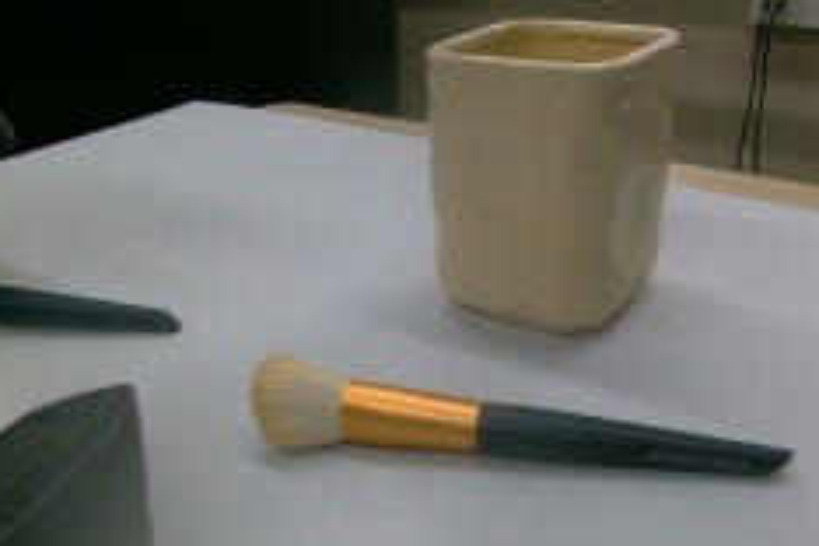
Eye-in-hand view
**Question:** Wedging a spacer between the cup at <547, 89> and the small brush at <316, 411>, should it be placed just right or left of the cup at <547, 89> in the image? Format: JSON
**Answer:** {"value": "left"}

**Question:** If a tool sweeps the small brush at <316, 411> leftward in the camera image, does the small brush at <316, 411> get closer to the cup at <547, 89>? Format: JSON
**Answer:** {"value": "no"}

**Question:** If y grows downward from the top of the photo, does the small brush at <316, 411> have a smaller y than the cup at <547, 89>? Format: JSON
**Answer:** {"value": "no"}

